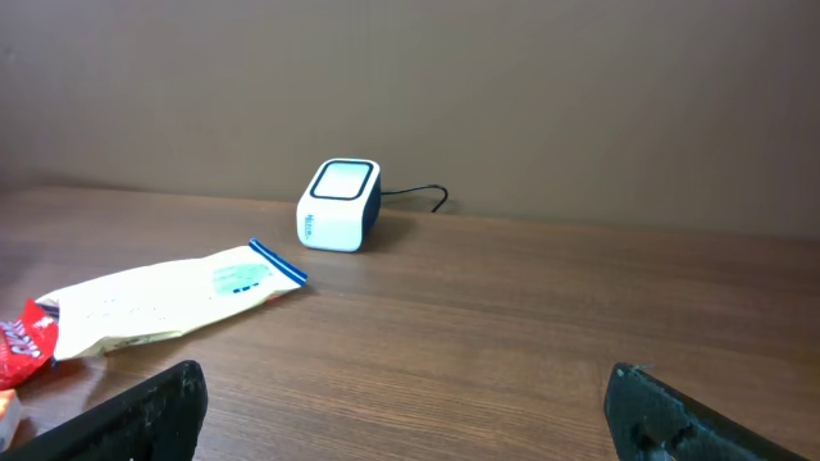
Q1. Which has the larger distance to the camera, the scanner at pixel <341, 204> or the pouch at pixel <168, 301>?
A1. the scanner

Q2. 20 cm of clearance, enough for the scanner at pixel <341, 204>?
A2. yep

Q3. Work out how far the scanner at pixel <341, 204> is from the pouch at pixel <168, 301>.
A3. around 216 mm

